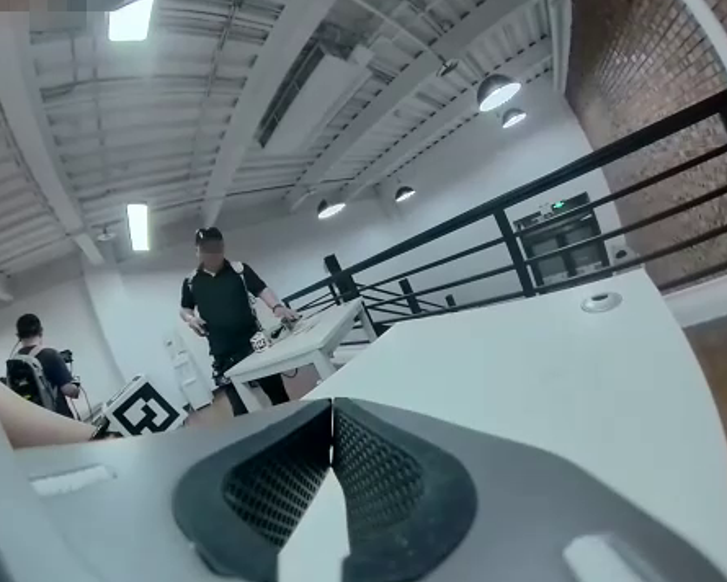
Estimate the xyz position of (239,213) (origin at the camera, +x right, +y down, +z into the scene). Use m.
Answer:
(-2.147, -1.343, 3.822)

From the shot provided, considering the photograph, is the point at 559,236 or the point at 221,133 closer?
the point at 221,133

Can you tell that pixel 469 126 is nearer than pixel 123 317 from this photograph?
No

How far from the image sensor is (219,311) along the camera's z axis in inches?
51.69

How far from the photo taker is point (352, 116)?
9.604 feet

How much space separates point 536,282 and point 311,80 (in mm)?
5642

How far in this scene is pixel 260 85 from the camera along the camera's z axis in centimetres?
151.6

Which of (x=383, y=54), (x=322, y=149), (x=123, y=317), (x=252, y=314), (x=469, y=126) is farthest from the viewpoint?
(x=469, y=126)

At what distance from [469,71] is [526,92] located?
176.4cm

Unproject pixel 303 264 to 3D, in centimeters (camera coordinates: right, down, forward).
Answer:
(-112.4, -50.2, 446.5)

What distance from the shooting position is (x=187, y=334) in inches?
120.52

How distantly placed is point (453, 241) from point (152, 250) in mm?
5405

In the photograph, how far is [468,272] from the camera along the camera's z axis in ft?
16.358

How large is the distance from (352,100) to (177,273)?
11.385ft

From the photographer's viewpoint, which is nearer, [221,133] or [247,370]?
[247,370]

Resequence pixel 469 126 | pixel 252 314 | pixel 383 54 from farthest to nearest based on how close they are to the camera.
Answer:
1. pixel 469 126
2. pixel 383 54
3. pixel 252 314

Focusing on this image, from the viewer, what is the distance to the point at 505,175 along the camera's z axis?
4.294 meters

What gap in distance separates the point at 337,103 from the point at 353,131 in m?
0.982

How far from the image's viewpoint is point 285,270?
422.4cm

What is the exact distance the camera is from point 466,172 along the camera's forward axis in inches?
182.80

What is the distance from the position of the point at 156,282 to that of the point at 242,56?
313.4 centimetres

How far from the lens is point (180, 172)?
7.304 feet

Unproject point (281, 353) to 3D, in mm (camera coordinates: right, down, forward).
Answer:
(-348, 275, 1010)
